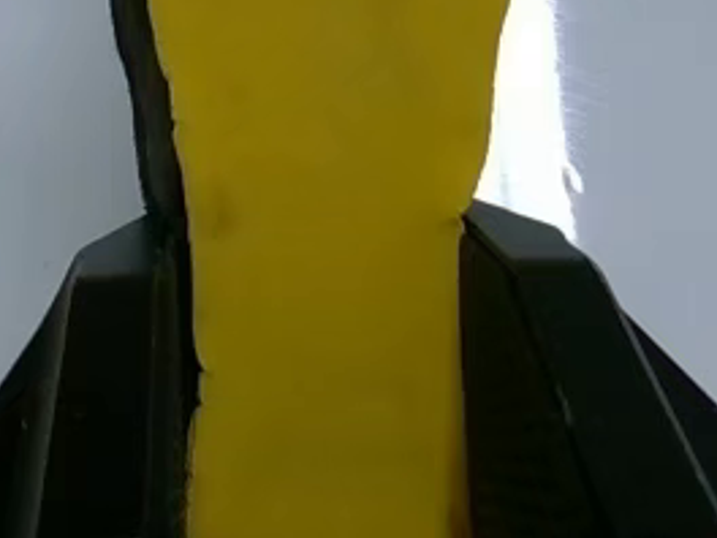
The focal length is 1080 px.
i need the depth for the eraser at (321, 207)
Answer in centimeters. 9 centimeters
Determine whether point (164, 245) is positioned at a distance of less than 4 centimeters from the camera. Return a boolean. false
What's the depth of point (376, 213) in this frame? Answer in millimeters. 89 millimeters
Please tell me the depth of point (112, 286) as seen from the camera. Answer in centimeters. 8 centimeters
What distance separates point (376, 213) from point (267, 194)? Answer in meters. 0.01 meters
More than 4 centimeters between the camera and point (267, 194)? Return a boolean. true
